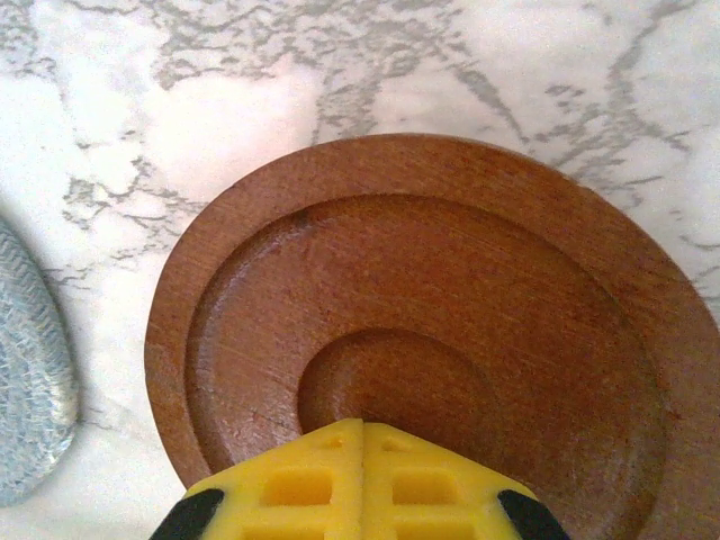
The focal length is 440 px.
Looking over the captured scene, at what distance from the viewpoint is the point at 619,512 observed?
0.080m

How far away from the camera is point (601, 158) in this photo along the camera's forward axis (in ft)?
0.230

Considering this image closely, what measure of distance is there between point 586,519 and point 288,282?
0.237 ft

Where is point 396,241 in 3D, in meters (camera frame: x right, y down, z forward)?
(0.006, -0.006, 0.076)

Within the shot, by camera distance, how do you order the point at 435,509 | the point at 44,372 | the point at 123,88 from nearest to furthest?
the point at 435,509
the point at 123,88
the point at 44,372

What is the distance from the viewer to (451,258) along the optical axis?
74 mm

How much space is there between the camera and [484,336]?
0.254 feet

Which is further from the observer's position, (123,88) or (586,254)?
(123,88)

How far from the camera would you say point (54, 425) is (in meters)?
0.119

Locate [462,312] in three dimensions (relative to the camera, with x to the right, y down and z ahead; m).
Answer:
(0.018, 0.007, 0.077)

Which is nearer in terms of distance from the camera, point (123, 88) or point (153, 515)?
point (123, 88)

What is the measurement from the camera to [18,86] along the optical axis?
9.6 centimetres

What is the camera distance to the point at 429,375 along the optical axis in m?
0.083

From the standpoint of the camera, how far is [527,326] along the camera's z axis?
0.075m

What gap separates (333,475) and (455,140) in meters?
0.055

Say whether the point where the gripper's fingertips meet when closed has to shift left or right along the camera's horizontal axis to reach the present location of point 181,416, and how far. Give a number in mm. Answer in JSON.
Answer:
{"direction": "left", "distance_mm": 39}

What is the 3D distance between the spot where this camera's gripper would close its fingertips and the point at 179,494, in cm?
6.2

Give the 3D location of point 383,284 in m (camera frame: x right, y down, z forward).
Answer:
(0.004, 0.002, 0.079)

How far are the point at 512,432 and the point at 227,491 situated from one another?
51mm

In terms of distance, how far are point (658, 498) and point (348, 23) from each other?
0.096m

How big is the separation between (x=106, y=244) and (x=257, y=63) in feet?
0.182

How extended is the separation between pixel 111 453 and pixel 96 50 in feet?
0.339

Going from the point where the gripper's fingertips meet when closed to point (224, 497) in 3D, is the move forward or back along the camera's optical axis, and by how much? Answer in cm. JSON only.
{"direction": "back", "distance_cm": 3.2}

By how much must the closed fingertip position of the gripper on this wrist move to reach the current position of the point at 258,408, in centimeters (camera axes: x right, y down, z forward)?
(-2.2, -0.7, 0.0)

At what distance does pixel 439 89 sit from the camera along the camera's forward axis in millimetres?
74

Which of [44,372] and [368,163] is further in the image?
[44,372]

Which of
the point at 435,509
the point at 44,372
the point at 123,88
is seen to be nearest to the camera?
the point at 435,509
